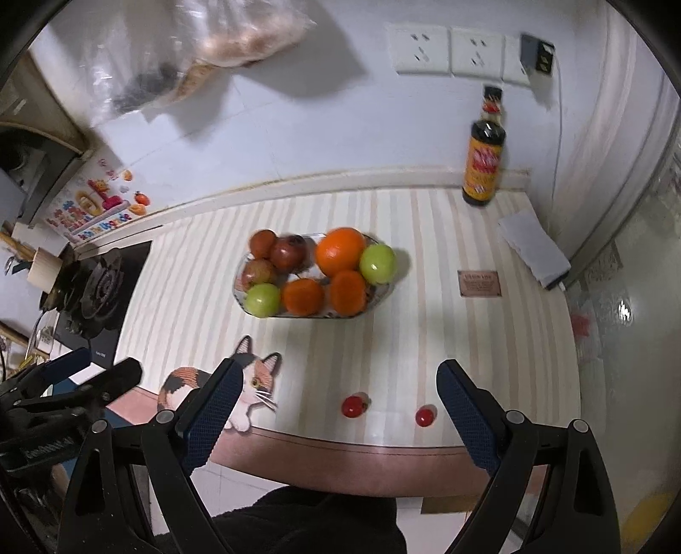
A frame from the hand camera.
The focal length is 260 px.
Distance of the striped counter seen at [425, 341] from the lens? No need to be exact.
Depth: 0.37 meters.
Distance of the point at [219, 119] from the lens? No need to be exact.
Depth: 0.39 meters.
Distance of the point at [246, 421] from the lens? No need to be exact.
Depth: 0.37 meters.
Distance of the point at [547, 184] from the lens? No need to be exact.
Depth: 0.40 meters.
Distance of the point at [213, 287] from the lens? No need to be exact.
Depth: 0.50 meters.
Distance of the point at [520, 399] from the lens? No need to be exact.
Depth: 0.29 meters.
